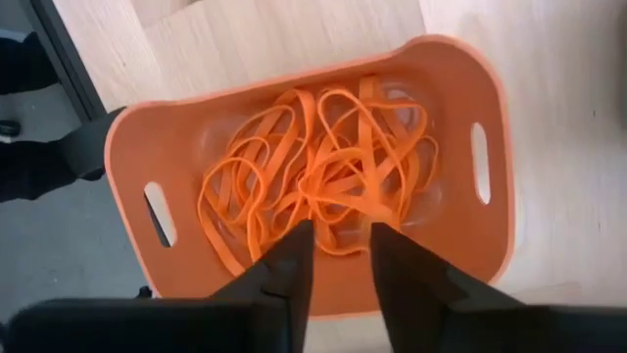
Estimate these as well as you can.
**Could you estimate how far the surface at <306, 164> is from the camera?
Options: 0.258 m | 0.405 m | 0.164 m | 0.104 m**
0.164 m

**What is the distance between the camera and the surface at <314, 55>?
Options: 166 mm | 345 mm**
166 mm

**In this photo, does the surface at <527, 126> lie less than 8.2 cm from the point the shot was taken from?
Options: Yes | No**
No

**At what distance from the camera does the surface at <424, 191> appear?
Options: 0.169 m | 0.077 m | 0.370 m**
0.169 m

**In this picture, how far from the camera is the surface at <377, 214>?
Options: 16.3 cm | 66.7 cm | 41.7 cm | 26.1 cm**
16.3 cm

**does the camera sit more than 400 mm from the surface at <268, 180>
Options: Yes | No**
No

